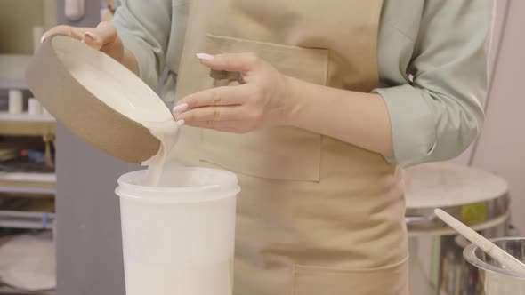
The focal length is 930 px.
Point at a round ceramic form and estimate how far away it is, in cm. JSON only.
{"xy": [97, 98], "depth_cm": 113.8}
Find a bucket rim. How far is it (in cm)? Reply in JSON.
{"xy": [181, 190], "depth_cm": 115.6}
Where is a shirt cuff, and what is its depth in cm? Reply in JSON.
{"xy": [409, 124], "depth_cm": 136.9}
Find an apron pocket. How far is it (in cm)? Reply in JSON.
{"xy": [275, 139], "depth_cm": 144.8}
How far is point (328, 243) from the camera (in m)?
1.453
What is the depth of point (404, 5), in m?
1.401
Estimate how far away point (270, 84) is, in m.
1.267
